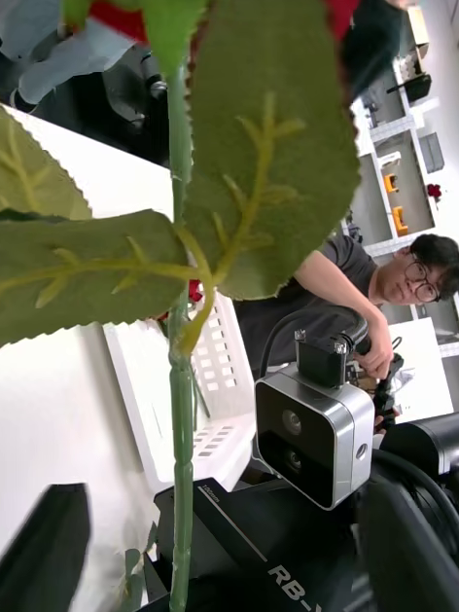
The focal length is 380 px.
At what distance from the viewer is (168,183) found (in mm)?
866

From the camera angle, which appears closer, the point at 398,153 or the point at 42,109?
the point at 42,109

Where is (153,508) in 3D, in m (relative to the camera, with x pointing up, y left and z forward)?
(-0.306, 0.115, 0.571)

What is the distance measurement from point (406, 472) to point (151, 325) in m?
0.515

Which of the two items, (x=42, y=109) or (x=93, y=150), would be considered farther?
(x=42, y=109)

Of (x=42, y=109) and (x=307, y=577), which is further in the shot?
(x=42, y=109)

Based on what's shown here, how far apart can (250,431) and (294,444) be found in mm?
557

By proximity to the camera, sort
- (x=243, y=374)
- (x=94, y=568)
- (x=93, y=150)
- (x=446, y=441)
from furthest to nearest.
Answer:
(x=243, y=374) → (x=93, y=150) → (x=94, y=568) → (x=446, y=441)

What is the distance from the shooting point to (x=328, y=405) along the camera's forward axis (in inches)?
5.14

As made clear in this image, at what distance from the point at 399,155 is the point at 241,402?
467.1cm

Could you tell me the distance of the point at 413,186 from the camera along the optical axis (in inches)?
175.41

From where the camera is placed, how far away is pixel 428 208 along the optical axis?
4404mm

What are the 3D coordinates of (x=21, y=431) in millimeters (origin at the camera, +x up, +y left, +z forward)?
(-136, 225, 409)

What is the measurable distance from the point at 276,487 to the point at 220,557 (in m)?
0.047

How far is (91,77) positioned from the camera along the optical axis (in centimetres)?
176.9

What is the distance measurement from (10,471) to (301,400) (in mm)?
382

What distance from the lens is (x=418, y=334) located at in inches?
93.82

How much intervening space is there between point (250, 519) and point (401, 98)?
5316 millimetres

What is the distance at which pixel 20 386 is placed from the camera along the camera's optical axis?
16.57 inches

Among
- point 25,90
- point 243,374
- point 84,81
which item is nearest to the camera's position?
point 243,374

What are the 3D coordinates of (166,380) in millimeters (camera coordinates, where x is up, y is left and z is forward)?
(-132, 110, 671)

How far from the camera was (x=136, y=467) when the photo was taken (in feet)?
1.832

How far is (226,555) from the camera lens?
0.144 metres
